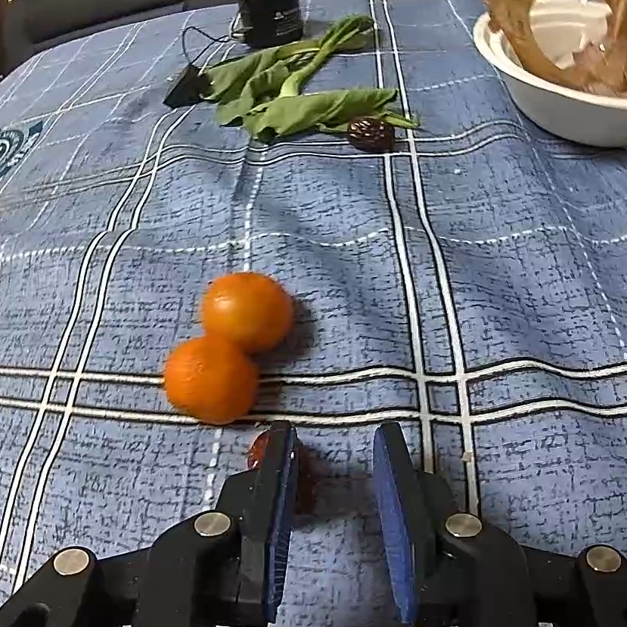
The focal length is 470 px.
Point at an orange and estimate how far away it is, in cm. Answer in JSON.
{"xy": [246, 306], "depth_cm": 15.6}
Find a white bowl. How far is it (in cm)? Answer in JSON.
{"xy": [591, 119], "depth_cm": 20.2}
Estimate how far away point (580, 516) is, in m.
0.119
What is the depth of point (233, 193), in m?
0.228
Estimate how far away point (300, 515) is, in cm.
13.4
